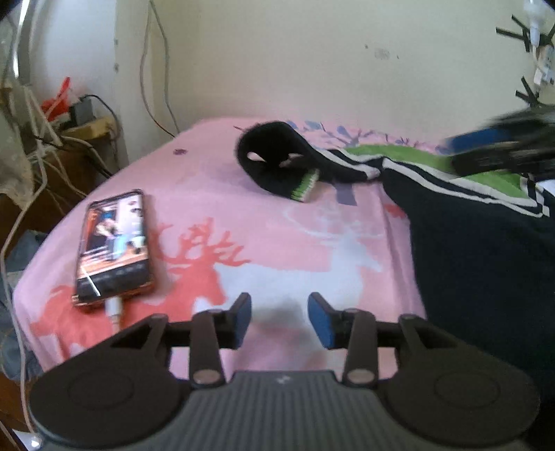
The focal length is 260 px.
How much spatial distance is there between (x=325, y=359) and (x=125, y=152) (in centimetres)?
64.9

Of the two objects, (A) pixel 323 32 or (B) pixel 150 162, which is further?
(A) pixel 323 32

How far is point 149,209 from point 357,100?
0.533 metres

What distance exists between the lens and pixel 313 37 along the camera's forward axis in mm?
487

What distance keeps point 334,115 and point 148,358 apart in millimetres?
639

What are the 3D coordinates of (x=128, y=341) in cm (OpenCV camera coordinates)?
(-5.1, 3.8, 7.1)

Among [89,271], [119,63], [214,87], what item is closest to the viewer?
[89,271]

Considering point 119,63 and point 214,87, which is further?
point 214,87

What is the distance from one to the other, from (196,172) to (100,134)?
1.158ft

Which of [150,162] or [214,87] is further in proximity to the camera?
[214,87]

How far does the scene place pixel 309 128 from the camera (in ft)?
1.886

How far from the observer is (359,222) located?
245 mm

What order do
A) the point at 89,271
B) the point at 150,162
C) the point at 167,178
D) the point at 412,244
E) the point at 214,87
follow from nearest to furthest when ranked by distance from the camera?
the point at 89,271, the point at 412,244, the point at 167,178, the point at 150,162, the point at 214,87

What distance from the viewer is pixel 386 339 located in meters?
0.084

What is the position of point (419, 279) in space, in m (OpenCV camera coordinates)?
(0.112, 0.042, 0.181)

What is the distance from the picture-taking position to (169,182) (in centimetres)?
29.5

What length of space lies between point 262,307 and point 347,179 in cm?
21.1

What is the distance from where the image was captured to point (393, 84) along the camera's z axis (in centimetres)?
51.3

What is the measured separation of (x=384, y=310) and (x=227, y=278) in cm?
11.3

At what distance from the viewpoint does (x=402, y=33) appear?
1.413 feet

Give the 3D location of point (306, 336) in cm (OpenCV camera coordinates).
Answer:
(1.7, 6.6, 14.5)

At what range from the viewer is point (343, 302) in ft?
0.547

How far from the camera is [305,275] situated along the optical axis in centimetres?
18.6
